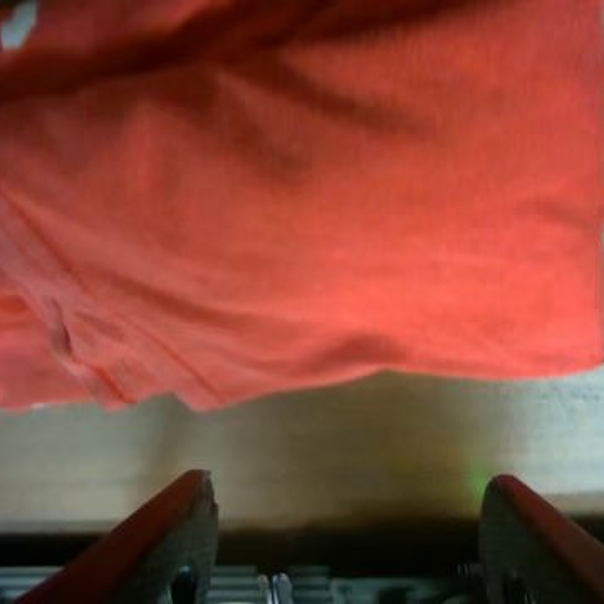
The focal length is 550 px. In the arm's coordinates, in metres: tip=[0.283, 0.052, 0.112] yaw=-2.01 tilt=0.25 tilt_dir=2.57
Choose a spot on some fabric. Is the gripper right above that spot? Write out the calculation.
Fabric: pixel (269, 193)
Going straight down, the gripper lands at: (357, 247)
Offset right in the image ≈ -0.024 m
Offset up in the image ≈ 0.016 m
Image right, in the arm's axes = (cos(yaw), sin(yaw)) = (cos(-2.01), sin(-2.01)) = (-0.425, -0.905)
Image up, in the arm's axes = (-sin(yaw), cos(yaw)) = (0.905, -0.425)
Move = offset right × image right + offset up × image up = -0.024 × (-0.425, -0.905) + 0.016 × (0.905, -0.425) = (0.025, 0.015) m
New position = tip + move = (0.283, 0.052) + (0.025, 0.015) = (0.308, 0.067) m
Distance to move = √(0.025² + 0.015²) = 0.029 m
Lined up (within 0.02 m)? 0.029 ≥ 0.02, so no
